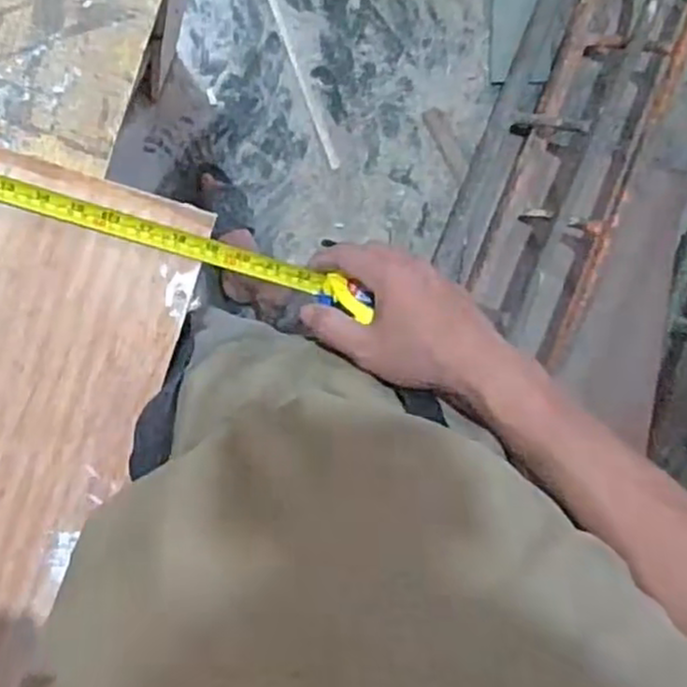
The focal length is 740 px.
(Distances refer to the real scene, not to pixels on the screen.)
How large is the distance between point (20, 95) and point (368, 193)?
3.263 feet

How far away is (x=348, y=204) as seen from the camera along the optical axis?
1.43 metres

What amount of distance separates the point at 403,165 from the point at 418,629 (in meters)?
1.25

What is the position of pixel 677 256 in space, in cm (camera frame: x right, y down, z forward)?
(65.9, -19.1, 161.6)

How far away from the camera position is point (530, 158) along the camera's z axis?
4.743ft

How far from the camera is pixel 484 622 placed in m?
0.28

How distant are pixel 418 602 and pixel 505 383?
22.3 cm

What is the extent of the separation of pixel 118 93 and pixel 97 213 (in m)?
0.09

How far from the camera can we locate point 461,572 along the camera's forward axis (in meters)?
0.30

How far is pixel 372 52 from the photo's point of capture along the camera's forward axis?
4.504 ft

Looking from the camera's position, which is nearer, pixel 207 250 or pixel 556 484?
pixel 556 484

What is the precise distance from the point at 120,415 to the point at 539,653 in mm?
363

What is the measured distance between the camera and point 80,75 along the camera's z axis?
49.6 cm

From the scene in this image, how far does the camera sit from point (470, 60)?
142.0 cm

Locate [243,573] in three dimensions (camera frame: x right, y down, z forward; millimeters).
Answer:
(-40, 85, 298)

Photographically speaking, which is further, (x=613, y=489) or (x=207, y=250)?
(x=207, y=250)

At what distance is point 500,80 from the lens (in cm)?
143.4

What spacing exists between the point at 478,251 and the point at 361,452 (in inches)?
45.74

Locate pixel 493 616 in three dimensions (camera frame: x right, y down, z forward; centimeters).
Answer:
(4.8, 9.0, 28.2)

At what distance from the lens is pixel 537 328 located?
1.39 meters
